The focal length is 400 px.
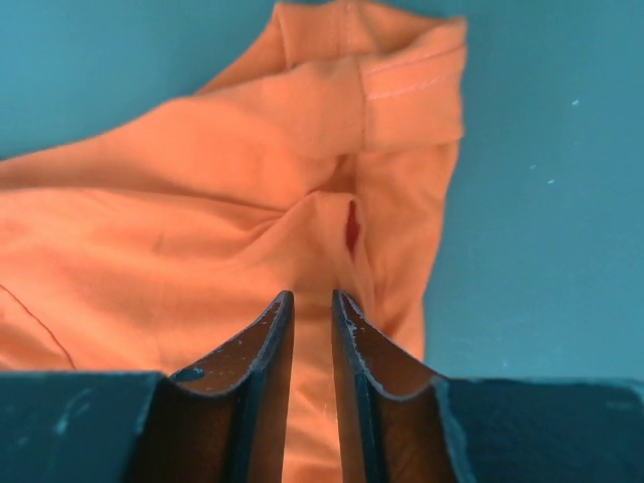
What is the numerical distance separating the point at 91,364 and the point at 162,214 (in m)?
0.081

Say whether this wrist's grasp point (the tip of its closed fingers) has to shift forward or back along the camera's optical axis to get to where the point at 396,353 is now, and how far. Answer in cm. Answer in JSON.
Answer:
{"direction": "back", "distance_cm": 6.1}

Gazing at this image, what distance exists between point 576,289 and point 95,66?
0.210 m

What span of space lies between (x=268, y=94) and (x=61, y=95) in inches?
3.71

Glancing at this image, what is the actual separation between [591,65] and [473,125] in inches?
1.66

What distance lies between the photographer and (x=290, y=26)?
139mm

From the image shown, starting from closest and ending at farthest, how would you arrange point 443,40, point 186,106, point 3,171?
point 443,40 → point 186,106 → point 3,171

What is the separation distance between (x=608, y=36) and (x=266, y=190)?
0.424ft

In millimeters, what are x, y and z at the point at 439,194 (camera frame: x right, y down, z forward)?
(43, -18, 144)

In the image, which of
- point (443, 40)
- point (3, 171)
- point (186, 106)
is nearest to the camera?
point (443, 40)

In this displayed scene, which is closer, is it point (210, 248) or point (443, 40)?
point (443, 40)

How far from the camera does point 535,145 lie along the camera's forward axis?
0.465 feet

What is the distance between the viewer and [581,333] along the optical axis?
0.154 meters

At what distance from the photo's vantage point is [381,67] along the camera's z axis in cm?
12.8

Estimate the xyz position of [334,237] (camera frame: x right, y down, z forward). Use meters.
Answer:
(0.005, -0.002, 0.143)

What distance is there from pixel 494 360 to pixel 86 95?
20.1 centimetres

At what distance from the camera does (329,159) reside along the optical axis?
144 mm

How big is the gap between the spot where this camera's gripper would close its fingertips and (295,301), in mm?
9

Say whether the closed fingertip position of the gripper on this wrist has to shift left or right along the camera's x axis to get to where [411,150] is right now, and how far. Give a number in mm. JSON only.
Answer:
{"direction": "right", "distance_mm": 35}

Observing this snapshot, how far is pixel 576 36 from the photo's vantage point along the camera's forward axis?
0.133 m

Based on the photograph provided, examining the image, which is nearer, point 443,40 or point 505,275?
point 443,40

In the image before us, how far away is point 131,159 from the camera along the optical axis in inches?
6.19

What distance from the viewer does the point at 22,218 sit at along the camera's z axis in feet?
0.539

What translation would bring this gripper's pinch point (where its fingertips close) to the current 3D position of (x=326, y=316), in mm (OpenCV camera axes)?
(6, 8, 6)

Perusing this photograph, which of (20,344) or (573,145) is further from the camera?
(20,344)

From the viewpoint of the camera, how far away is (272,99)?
0.136 m

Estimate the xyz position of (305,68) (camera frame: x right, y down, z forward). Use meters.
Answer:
(-0.006, -0.060, 0.133)
